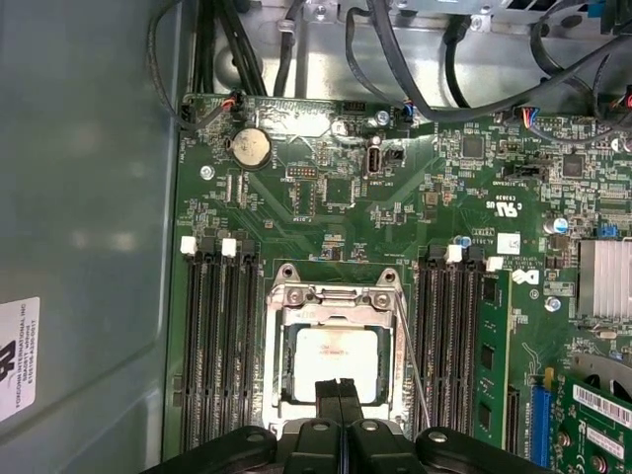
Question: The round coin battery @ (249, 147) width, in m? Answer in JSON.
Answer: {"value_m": 0.022}

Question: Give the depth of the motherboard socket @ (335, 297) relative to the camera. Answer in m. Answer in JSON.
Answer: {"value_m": 0.208}

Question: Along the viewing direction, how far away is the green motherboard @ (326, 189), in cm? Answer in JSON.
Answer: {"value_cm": 21.5}

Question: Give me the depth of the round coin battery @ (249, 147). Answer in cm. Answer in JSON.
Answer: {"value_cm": 20.9}

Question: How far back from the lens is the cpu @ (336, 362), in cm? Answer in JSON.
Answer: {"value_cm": 20.4}

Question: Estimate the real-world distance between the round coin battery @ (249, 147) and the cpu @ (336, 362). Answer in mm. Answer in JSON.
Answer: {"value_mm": 122}

